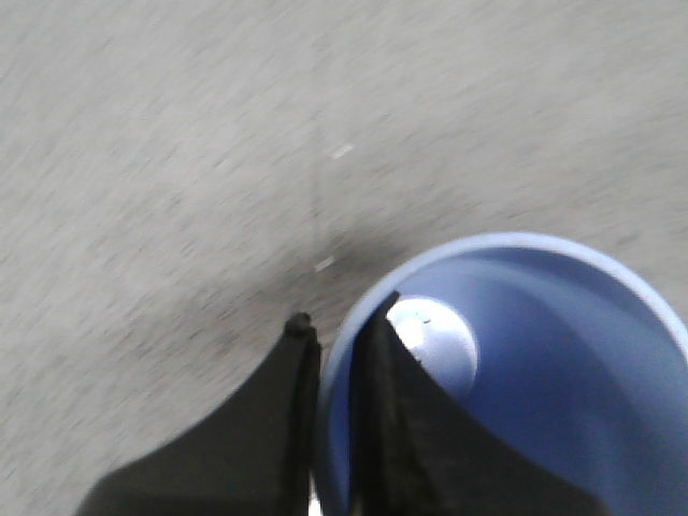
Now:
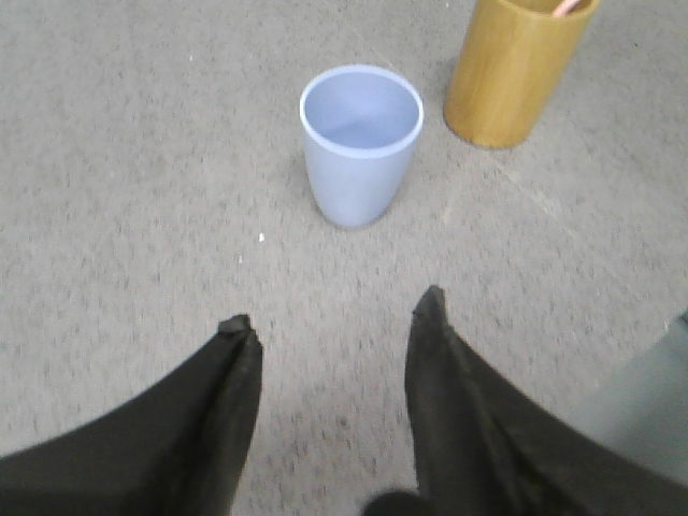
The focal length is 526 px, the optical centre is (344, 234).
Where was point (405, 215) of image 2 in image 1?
out of view
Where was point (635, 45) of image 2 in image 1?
out of view
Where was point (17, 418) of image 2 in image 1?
out of view
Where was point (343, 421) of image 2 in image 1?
out of view
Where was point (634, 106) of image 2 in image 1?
out of view
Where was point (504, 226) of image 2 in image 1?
out of view
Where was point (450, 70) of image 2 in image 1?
out of view
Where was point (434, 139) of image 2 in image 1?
out of view
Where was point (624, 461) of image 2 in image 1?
on the gripper
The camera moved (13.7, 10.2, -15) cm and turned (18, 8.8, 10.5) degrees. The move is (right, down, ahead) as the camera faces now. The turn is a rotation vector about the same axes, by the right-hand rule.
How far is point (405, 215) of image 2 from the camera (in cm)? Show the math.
In image 1: out of view, so can't triangulate
Estimated depth ≈ 41.9 cm
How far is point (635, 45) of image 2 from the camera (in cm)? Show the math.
In image 1: out of view, so can't triangulate
Estimated depth ≈ 54.8 cm
